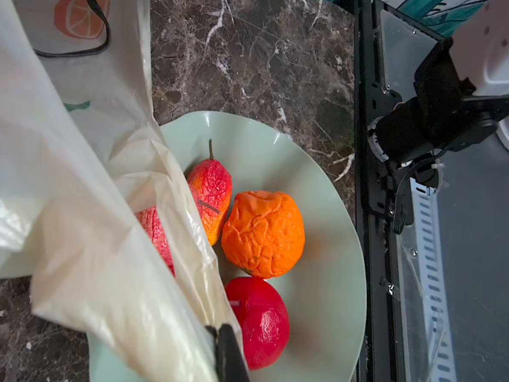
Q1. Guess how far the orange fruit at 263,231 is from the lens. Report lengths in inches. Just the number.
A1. 8.5

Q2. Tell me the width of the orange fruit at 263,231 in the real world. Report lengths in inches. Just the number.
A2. 2.6

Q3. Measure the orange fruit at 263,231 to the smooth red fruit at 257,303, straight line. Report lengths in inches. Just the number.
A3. 1.9

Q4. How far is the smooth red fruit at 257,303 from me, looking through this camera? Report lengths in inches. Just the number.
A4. 8.0

